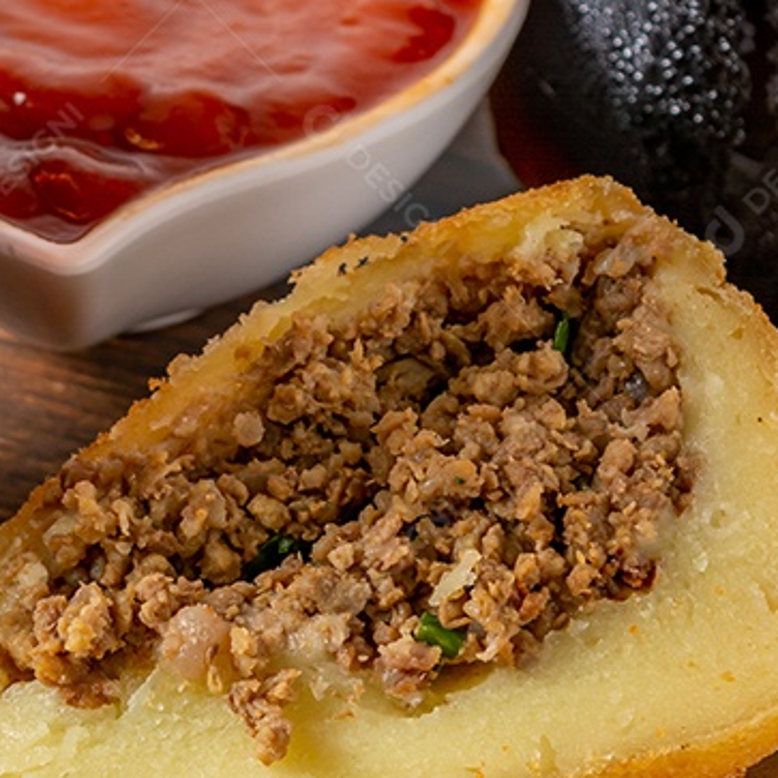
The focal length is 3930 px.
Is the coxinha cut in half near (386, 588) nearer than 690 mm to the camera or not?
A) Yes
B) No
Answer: A
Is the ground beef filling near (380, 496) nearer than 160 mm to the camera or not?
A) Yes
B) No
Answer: B
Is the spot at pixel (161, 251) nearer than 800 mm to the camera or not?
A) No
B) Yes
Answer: B
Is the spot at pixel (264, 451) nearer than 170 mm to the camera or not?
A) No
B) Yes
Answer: A
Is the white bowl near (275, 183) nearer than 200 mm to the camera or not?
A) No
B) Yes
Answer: A
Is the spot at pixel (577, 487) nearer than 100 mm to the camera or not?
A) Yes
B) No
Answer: B
